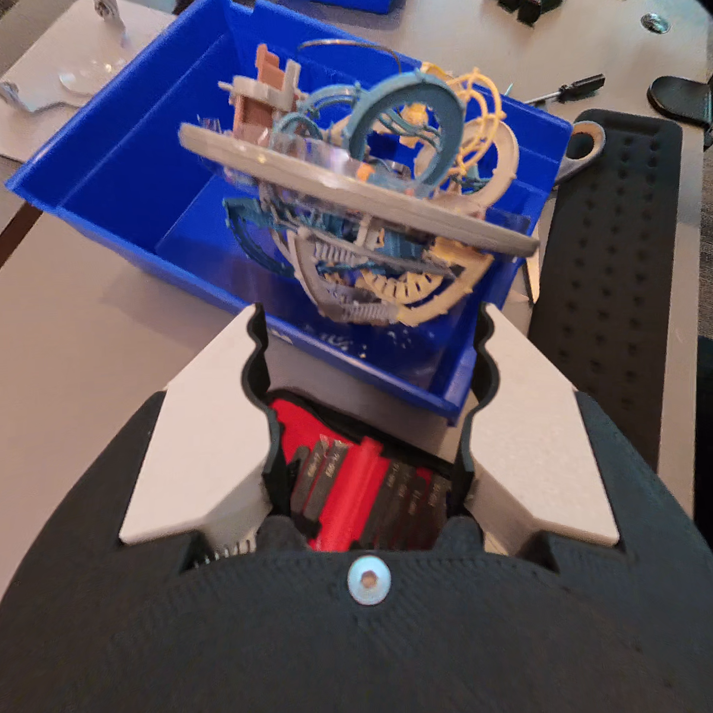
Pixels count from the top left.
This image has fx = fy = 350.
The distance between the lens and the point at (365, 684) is 4 centimetres.
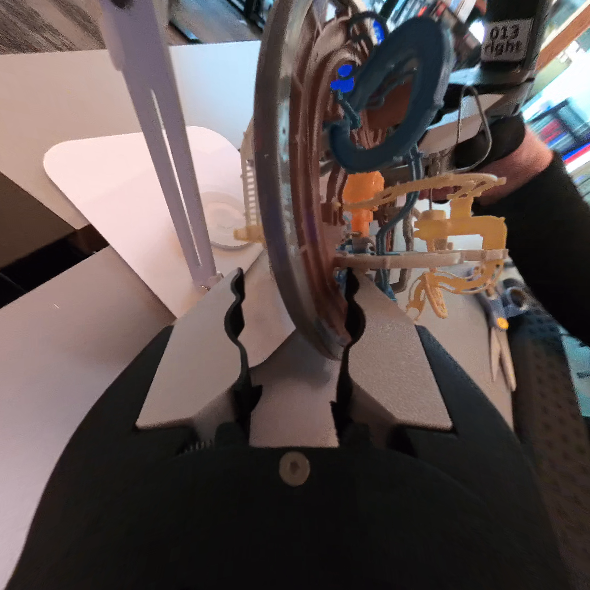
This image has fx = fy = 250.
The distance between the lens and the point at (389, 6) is 105 centimetres.
